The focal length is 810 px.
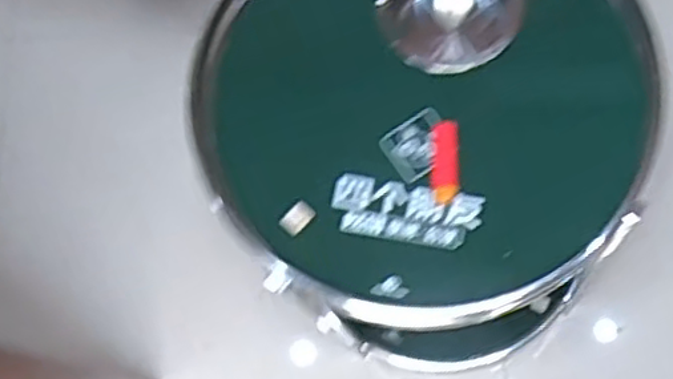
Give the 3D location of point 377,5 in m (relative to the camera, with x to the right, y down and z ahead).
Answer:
(0.045, -0.188, 0.844)

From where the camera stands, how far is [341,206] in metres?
0.790

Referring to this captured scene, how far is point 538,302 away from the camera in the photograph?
1191 millimetres

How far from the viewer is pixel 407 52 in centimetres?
87.0

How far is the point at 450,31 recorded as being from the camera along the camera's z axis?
2.987ft

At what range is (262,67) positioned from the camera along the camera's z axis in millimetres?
805

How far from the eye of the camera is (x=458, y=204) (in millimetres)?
772

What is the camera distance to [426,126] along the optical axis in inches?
31.75

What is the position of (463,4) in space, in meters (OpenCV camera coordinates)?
(0.146, -0.209, 0.915)

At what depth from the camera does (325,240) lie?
2.577 feet

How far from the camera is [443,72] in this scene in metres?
0.892

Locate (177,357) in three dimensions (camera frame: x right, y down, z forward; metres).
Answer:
(-0.337, 0.367, 1.827)
